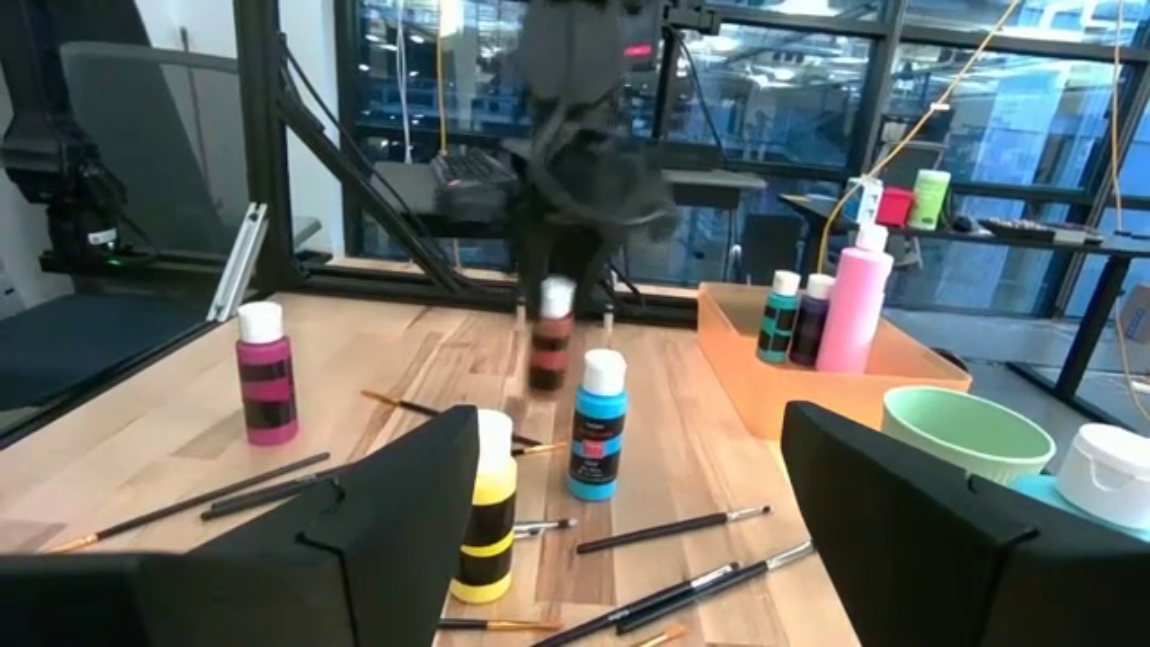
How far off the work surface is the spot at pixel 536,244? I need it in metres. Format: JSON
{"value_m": 0.155}
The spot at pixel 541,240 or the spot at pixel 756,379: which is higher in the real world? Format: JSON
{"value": "spot at pixel 541,240"}
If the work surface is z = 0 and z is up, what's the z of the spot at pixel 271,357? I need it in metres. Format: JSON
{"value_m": 0.068}
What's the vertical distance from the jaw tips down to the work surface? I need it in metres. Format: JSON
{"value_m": 0.192}
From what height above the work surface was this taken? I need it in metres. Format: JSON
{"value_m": 0.245}
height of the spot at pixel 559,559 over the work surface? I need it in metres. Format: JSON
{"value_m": 0.000}
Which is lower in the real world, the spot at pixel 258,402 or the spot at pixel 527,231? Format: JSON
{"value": "spot at pixel 258,402"}
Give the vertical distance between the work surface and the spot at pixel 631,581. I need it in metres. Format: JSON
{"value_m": 0.000}
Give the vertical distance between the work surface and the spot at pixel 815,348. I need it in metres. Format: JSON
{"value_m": 0.027}
